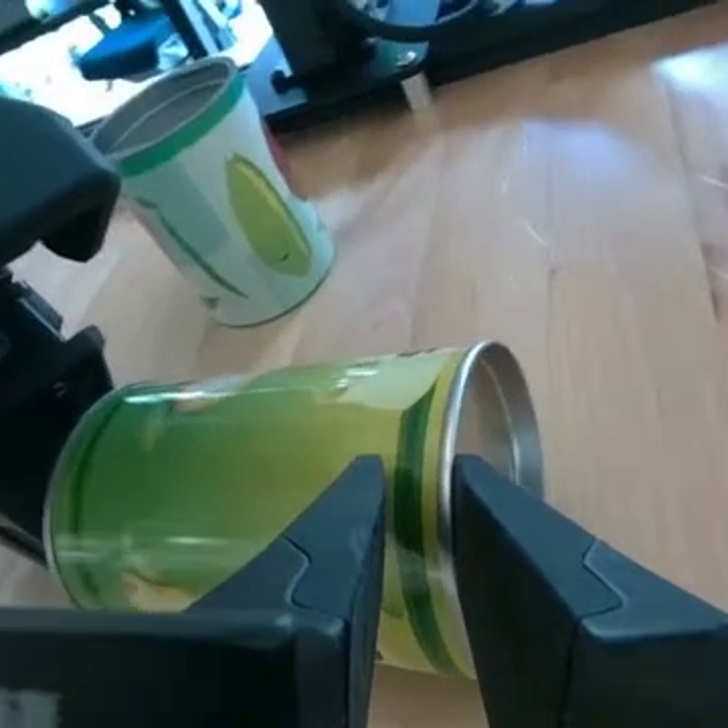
finger-to-green can gap: 2 in
